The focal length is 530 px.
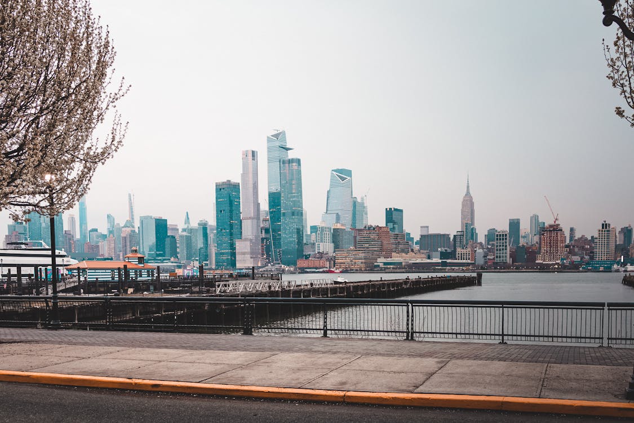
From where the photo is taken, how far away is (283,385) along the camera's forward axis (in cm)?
975

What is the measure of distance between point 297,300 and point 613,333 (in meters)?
29.7

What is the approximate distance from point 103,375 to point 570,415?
8.67 metres

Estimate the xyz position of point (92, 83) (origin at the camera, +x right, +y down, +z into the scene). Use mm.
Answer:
(-6917, -3936, 16281)

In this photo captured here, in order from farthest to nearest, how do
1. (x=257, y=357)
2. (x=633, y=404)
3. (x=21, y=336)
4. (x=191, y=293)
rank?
(x=191, y=293)
(x=21, y=336)
(x=257, y=357)
(x=633, y=404)

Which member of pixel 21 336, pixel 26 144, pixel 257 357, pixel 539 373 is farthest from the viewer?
pixel 21 336

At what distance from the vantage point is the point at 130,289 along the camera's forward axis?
68875 mm

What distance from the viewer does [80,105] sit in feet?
52.2

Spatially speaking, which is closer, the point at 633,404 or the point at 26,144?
the point at 633,404

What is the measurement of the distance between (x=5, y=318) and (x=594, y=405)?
31000 mm

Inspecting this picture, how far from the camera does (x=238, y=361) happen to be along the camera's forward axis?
1227 centimetres

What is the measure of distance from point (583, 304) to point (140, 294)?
59604mm

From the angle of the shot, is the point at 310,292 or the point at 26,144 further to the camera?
the point at 310,292

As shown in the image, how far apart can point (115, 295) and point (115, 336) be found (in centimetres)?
5124

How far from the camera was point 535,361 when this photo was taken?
11922 mm

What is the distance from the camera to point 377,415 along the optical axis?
27.0 feet

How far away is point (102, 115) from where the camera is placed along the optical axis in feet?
56.7

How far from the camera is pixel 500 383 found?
955cm

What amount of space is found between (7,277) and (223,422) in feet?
219

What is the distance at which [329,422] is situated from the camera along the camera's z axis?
7863 millimetres

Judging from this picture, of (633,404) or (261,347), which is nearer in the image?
(633,404)

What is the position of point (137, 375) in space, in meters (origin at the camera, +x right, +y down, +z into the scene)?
(-3.65, 3.34, 10.73)

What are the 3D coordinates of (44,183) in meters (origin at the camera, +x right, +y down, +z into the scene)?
(-8.40, -0.88, 16.25)
